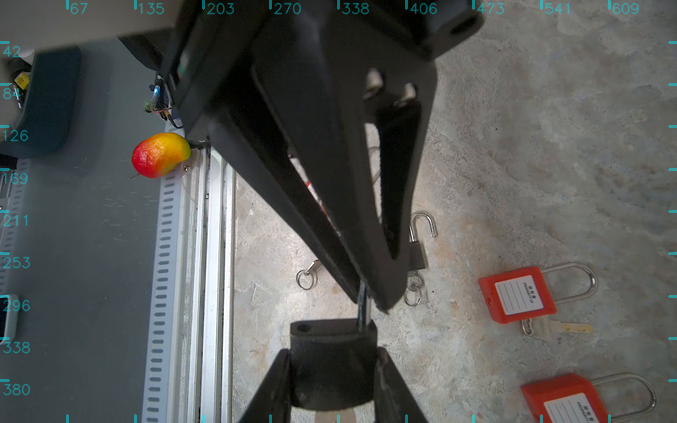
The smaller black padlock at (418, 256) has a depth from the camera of 249 mm.
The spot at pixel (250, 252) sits 315 mm from the camera.
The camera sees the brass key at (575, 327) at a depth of 212 mm.
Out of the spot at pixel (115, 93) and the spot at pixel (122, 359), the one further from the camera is the spot at pixel (115, 93).
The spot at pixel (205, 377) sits 300 mm from the camera.
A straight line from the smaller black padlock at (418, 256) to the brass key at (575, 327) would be 144 mm long.
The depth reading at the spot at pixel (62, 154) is 444 mm.
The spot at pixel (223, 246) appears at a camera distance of 329 mm.
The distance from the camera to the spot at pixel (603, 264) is 216 mm.
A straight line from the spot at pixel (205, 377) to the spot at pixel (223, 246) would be 154 mm long.
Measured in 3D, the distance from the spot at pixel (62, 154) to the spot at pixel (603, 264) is 794 mm.
